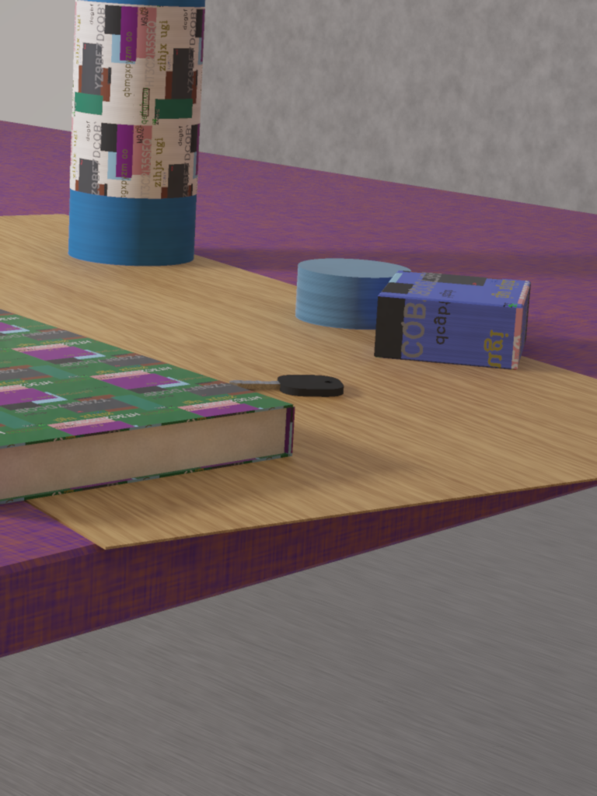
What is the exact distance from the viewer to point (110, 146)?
1098 mm

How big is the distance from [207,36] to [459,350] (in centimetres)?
520.6

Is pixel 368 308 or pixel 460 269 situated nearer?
pixel 368 308

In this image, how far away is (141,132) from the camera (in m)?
1.09

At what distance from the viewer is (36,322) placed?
32.62 inches

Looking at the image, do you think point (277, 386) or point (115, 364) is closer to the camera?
point (115, 364)

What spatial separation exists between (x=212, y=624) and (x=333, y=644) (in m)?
0.18

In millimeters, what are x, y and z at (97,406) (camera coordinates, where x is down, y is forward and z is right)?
(3, 685, -72)

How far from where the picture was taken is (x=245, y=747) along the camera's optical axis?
7.346 feet

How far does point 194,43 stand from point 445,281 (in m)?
0.26

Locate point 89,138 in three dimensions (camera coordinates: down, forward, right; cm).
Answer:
(-15.1, 110.4, -12.1)

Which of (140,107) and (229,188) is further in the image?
(229,188)

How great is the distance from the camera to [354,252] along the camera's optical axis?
1.22 metres

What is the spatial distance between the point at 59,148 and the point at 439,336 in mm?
913

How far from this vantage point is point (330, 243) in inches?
49.21

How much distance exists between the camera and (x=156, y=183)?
110.5 centimetres

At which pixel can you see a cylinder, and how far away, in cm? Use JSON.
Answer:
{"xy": [341, 291], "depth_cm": 95.8}

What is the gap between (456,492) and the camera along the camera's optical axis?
2.215 ft
